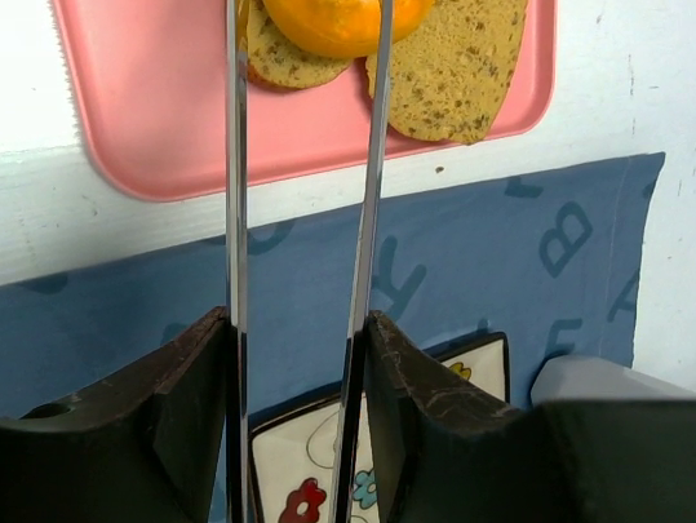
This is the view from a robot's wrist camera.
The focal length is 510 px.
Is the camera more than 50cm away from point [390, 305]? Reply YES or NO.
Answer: NO
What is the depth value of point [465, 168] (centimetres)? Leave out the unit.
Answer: 35.5
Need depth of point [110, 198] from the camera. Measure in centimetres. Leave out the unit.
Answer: 24.2
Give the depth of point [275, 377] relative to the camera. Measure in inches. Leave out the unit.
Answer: 12.3
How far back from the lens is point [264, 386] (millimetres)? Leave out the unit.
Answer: 310
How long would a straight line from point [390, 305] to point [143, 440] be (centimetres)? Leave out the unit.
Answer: 27.8
